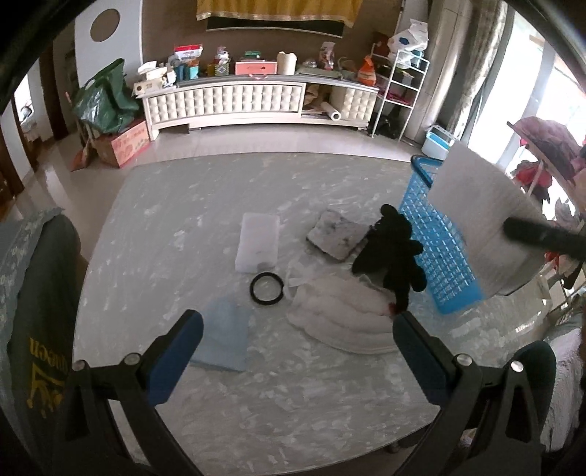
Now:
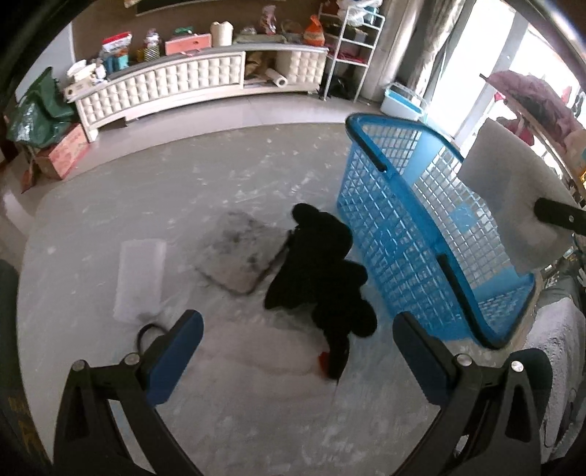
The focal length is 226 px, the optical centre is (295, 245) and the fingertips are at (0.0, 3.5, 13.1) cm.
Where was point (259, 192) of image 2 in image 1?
[343, 201]
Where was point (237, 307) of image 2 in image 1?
[333, 269]
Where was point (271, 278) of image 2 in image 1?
[355, 255]
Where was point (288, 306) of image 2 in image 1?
[368, 272]
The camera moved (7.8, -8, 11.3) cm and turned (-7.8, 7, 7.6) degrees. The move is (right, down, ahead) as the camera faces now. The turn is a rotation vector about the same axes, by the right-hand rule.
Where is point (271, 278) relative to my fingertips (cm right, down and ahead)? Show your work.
In image 1: (355, 255)
Lens distortion: small
Without the rotation = (355, 255) rotated by (7.8, -7, -7.6) degrees = (325, 218)
Shift in y = 218 - 278 = -60 px
Pixels from centre = 218 - 245 = -27 px
Depth = (focal length · move down - pixels from centre · move ahead) / shift = (226 · (-8) - (-27) · 11.3) / (-60) = (-1808 - (-305.1)) / (-60) = -1502.9 / (-60) = 25.0 cm
Right of the camera = (x - centre x) · depth / focal length = (271 - 295) · 25.0 / 226 = -2.7 cm
Down from the camera = (y - centre y) · depth / focal length = (278 - 245) · 25.0 / 226 = 3.7 cm
From the fingertips = (right, down, depth) - fingertips = (-2.7, 3.7, 25.0) - (0.0, 3.5, 13.1) = (-2.7, 0.2, 11.9) cm
Between the fingers? no
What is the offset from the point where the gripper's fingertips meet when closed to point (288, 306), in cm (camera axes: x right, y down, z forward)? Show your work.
In image 1: (368, 272)
Lens distortion: small
Without the rotation = (368, 272) rotated by (7.8, -7, -7.6) degrees = (339, 233)
Shift in y = 233 - 306 = -73 px
Pixels from centre = 233 - 245 = -12 px
Depth = (focal length · move down - pixels from centre · move ahead) / shift = (226 · (-8) - (-12) · 11.3) / (-73) = (-1808 - (-135.6)) / (-73) = -1672.4 / (-73) = 22.9 cm
Right of the camera = (x - centre x) · depth / focal length = (288 - 295) · 22.9 / 226 = -0.7 cm
Down from the camera = (y - centre y) · depth / focal length = (306 - 245) · 22.9 / 226 = 6.2 cm
From the fingertips = (right, down, depth) - fingertips = (-0.7, 6.2, 22.9) - (0.0, 3.5, 13.1) = (-0.7, 2.7, 9.8) cm
Between the fingers? no
